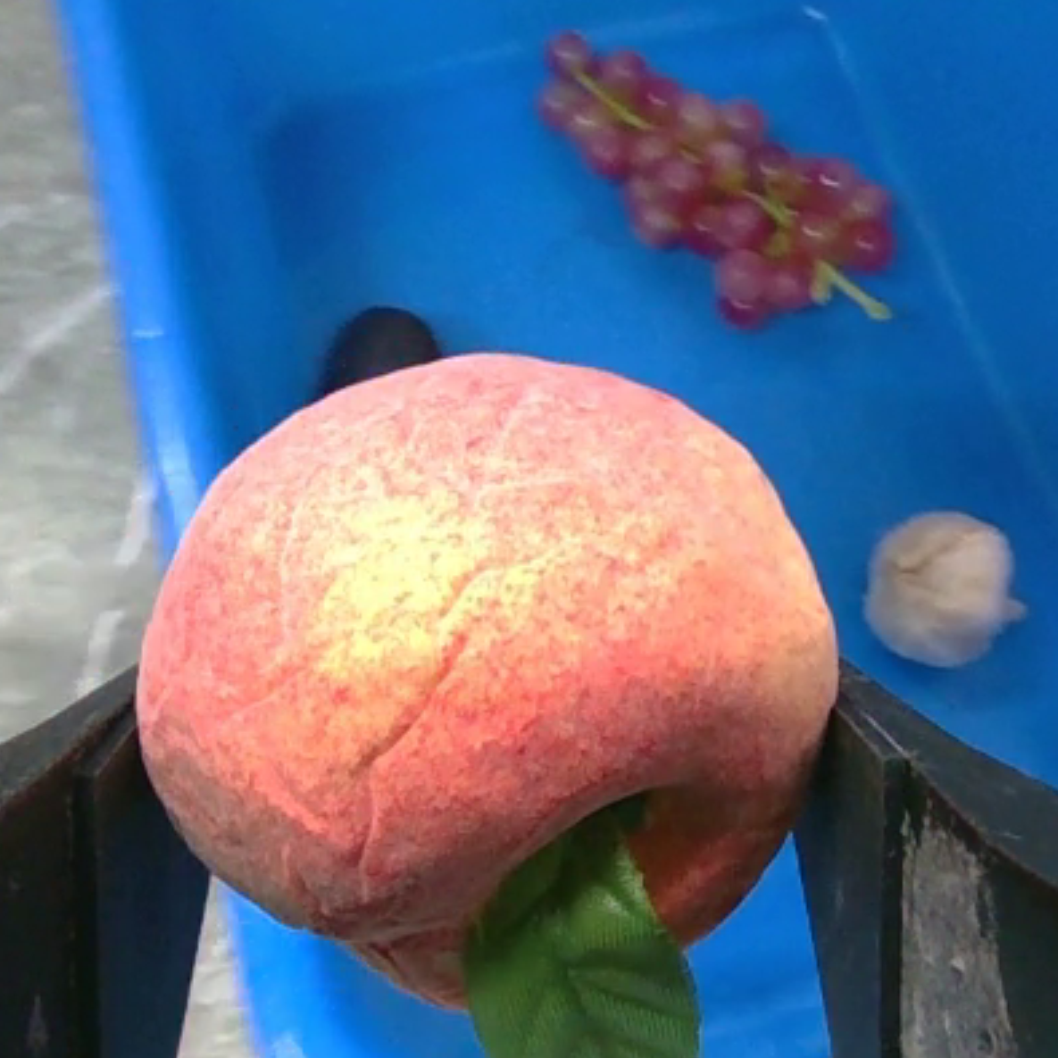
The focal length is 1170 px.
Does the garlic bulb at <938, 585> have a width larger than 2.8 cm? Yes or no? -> Yes
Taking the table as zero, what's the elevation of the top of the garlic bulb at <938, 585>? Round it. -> It reaches 4 cm.
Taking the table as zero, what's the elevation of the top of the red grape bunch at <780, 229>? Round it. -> Its top is 4 cm up.
